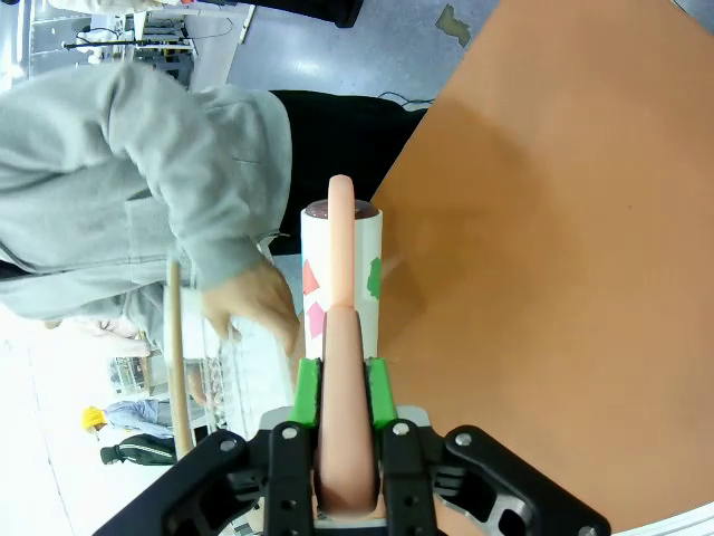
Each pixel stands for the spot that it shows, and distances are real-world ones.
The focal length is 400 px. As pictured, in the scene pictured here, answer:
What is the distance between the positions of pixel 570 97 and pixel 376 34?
1.407 meters

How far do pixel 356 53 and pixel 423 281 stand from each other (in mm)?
1429

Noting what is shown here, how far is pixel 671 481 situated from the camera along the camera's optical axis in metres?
0.293

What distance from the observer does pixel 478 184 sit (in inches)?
18.43

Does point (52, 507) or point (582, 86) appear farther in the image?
point (52, 507)

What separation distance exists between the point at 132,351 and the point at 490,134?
274.6 centimetres

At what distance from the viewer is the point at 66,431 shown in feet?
11.772

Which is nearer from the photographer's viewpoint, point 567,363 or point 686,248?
point 686,248

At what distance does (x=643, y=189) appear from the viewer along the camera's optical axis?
0.307m

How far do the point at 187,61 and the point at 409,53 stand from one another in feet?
8.216

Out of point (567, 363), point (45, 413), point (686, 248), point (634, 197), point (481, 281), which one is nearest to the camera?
point (686, 248)

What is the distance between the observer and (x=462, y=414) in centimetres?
54.9

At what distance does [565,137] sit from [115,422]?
396.4cm

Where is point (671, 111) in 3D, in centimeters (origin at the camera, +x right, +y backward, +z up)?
(28.3, -26.6, 14.9)

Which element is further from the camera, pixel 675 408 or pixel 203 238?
pixel 203 238

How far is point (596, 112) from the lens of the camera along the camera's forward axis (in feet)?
1.084

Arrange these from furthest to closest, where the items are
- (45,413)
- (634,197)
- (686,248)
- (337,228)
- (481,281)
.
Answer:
(45,413), (481,281), (634,197), (686,248), (337,228)

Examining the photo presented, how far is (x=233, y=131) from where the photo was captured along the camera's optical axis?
0.550 meters

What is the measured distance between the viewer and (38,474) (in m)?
3.074

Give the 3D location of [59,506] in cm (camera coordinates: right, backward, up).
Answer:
(-323.3, -300.5, -250.0)

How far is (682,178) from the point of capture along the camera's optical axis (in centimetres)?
27.2

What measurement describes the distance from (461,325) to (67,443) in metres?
4.932

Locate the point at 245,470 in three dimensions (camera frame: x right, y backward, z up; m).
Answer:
(-0.030, -0.098, -0.053)
